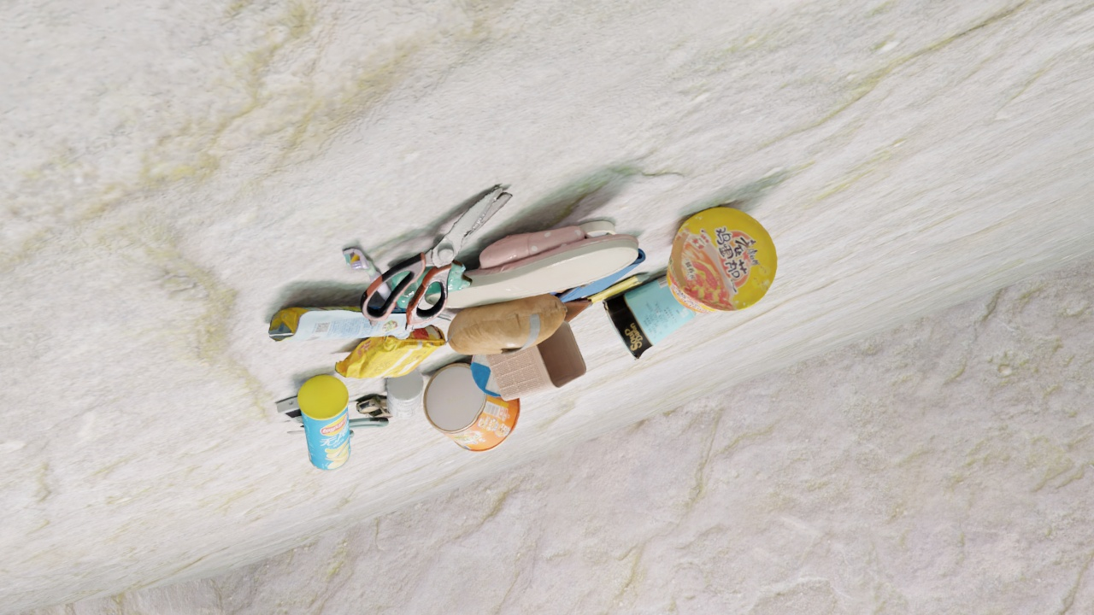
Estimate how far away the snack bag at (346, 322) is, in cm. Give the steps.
Endpoints: (269, 324), (405, 323)
True size ~ 16.0 cm
Size in the image = sqrt((405 - 269)**2 + (324 - 323)**2) = 136 px
Focal length ~ 780 px
Distance from the camera = focal length * true size / size in the image = 780 * 16.0 / 136 = 91.8 cm
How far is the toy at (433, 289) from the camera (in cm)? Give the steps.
Endpoints: (391, 285), (466, 267)
True size ~ 8.5 cm
Size in the image = sqrt((466 - 391)**2 + (285 - 267)**2) = 77 px
Distance from the camera = focal length * true size / size in the image = 780 * 8.5 / 77 = 86.1 cm
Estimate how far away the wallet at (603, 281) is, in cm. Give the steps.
Endpoints: (562, 302), (645, 255)
True size ~ 12.8 cm
Size in the image = sqrt((645 - 562)**2 + (302 - 255)**2) = 95 px
Distance from the camera = focal length * true size / size in the image = 780 * 12.8 / 95 = 105.1 cm
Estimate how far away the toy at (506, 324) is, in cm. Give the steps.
Endpoints: (447, 337), (565, 316)
True size ~ 16.3 cm
Size in the image = sqrt((565 - 447)**2 + (337 - 316)**2) = 120 px
Distance from the camera = focal length * true size / size in the image = 780 * 16.3 / 120 = 106.0 cm
